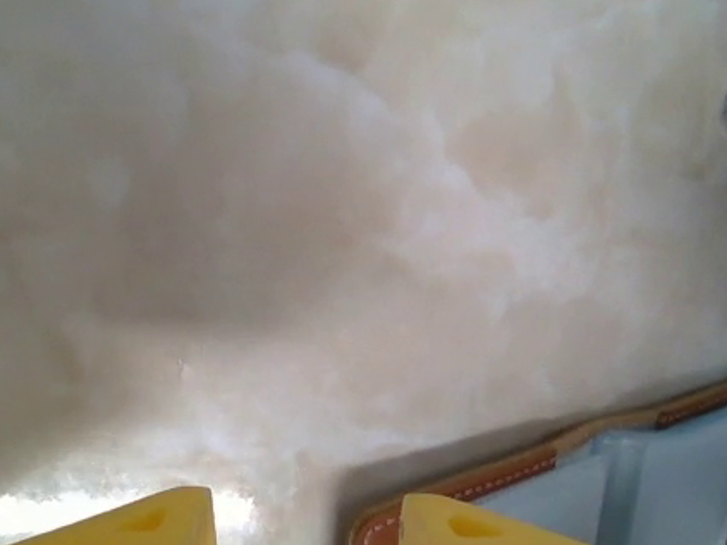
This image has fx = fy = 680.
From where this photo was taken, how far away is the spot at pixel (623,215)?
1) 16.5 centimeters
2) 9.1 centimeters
1
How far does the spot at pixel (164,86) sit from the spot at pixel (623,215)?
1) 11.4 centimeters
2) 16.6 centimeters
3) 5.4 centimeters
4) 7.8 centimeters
1
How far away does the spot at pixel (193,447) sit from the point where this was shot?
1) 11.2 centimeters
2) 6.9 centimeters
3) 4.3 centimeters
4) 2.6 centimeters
1
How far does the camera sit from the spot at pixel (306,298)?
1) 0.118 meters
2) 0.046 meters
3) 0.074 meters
1
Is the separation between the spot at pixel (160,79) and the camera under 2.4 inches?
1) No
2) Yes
1
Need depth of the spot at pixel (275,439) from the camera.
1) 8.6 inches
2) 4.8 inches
2
